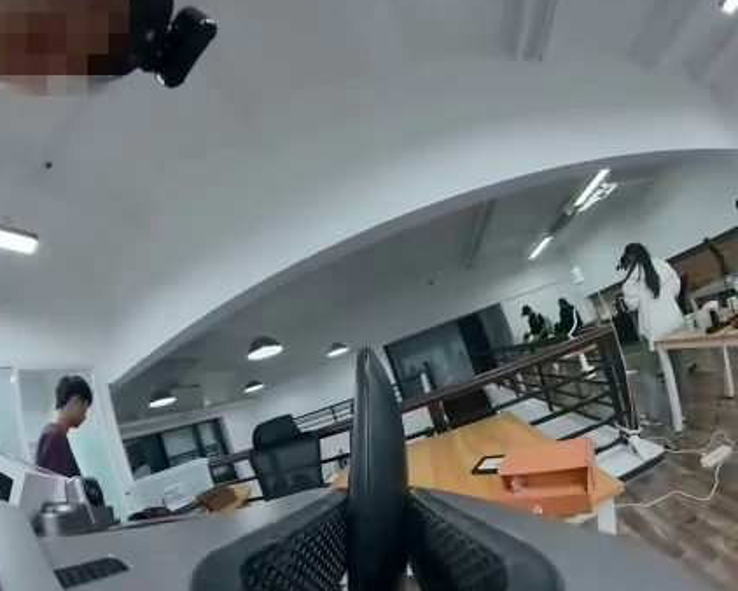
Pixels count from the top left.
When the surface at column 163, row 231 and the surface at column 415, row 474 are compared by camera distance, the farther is the surface at column 163, row 231.
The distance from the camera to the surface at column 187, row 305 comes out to 2.31 m.
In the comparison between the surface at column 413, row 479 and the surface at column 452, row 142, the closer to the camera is the surface at column 413, row 479.
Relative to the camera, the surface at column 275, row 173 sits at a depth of 2.31 m.
